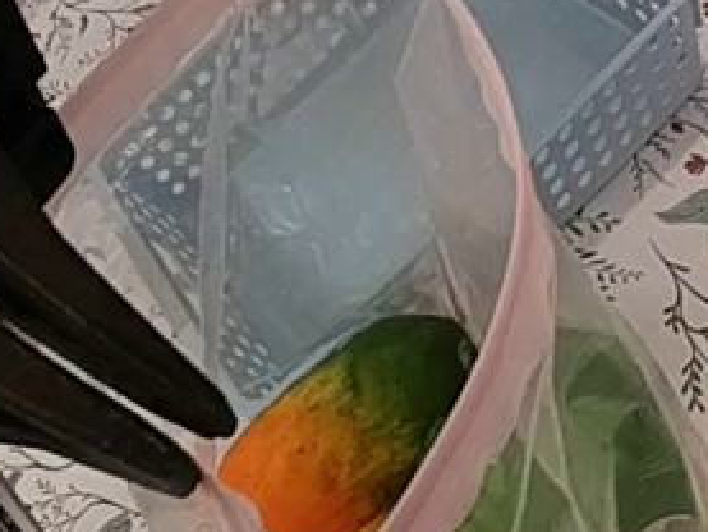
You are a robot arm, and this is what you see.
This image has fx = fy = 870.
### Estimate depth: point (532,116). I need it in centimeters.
roughly 46 cm

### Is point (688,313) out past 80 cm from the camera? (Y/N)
N

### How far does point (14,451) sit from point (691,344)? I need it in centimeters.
roughly 42 cm

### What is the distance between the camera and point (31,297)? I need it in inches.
roughly 4 in

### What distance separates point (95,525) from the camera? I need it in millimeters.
roughly 485 mm

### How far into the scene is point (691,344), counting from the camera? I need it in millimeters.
roughly 379 mm

